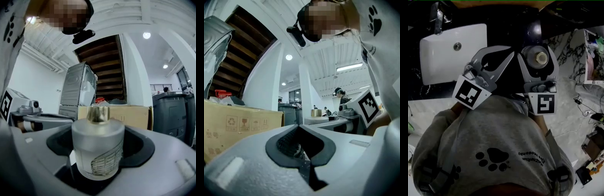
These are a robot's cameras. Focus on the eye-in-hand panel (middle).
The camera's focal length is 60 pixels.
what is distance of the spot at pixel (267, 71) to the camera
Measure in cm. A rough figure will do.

86 cm

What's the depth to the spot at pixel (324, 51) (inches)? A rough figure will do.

59 in

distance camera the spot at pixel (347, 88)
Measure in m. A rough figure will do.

3.84 m

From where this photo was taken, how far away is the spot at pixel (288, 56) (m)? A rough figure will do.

3.43 m

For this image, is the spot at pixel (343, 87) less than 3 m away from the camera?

nope

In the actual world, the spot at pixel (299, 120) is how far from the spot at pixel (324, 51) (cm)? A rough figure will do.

225 cm

